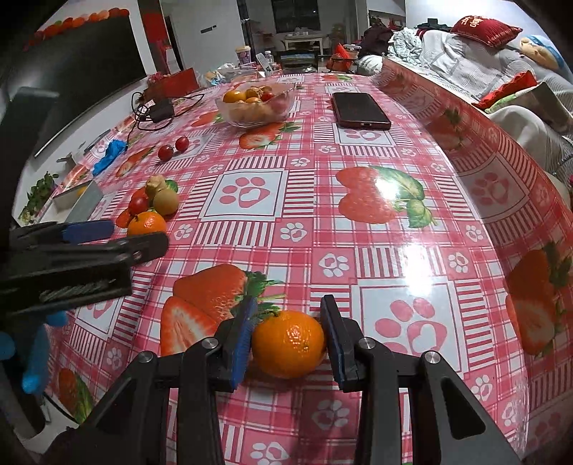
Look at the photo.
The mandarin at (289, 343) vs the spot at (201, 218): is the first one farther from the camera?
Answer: No
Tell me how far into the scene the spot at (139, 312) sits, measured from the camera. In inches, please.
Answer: 5.3 in
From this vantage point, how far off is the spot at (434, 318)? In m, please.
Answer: 0.110 m
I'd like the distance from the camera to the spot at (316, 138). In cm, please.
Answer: 24.6 cm
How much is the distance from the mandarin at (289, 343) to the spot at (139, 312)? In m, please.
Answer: 0.122 m
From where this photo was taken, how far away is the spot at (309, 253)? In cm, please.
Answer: 15.0 cm
